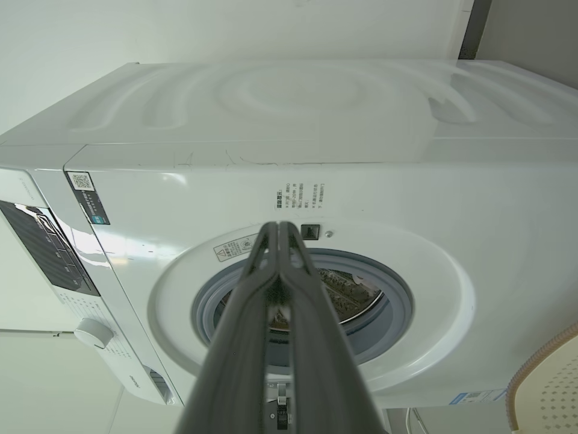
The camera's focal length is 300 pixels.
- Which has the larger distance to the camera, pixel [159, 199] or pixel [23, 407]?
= pixel [23, 407]
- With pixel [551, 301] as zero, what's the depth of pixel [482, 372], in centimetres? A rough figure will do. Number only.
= 13
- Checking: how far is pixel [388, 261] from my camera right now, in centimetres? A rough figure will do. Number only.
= 40
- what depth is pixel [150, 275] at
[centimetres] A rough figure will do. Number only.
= 37
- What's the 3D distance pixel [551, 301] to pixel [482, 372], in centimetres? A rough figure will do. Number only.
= 22
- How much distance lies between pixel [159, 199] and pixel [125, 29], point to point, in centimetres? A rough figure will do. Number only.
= 71
